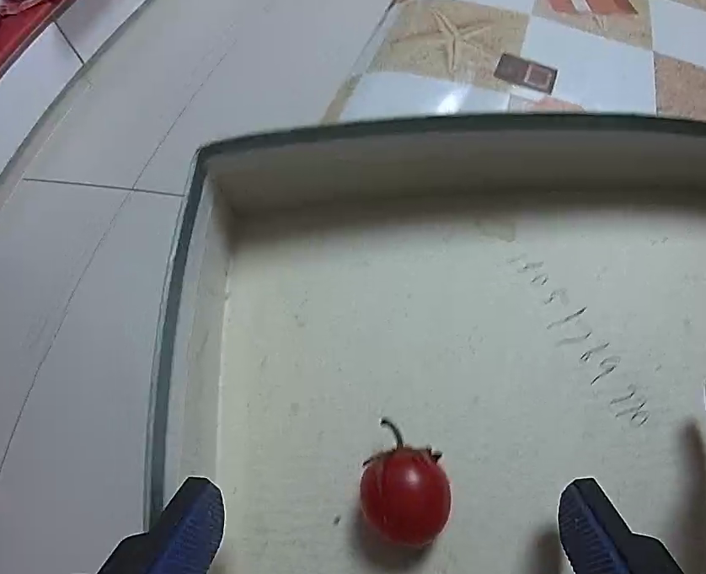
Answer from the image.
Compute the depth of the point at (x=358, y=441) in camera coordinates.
The depth is 5.4 inches.

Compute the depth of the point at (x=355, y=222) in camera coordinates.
The depth is 6.7 inches.

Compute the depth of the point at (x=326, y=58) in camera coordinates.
The depth is 44.4 inches.

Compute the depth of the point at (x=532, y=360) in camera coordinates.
The depth is 5.5 inches.

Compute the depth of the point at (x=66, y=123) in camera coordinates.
The depth is 48.6 inches.

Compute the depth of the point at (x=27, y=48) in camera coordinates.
The depth is 41.0 inches.

